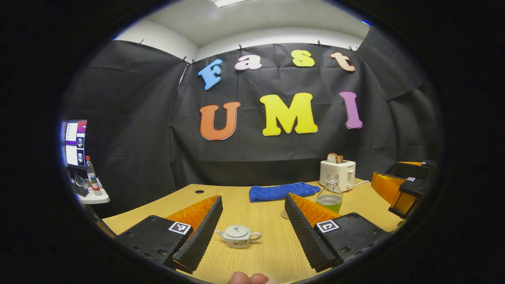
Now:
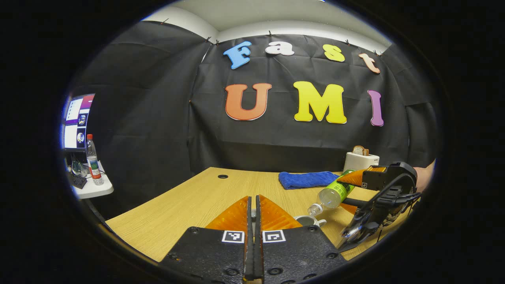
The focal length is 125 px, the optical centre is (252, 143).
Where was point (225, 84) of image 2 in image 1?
[200, 106]
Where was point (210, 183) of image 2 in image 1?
[187, 197]
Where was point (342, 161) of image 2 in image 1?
[318, 170]
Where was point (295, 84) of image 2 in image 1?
[261, 99]
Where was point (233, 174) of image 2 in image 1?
[209, 190]
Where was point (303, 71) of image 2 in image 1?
[270, 84]
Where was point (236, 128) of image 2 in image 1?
[210, 148]
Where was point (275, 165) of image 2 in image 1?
[249, 180]
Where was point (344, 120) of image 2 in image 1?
[315, 129]
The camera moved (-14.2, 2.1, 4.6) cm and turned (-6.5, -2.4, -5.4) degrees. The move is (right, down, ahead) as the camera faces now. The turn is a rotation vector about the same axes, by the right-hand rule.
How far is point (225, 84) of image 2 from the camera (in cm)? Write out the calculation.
Match in image 1: (200, 106)
Lens distortion: too large to triangulate
Estimated depth ~ 81.1 cm
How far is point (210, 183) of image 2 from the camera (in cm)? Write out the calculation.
Match in image 1: (187, 197)
Lens distortion: too large to triangulate
Estimated depth ~ 48.6 cm
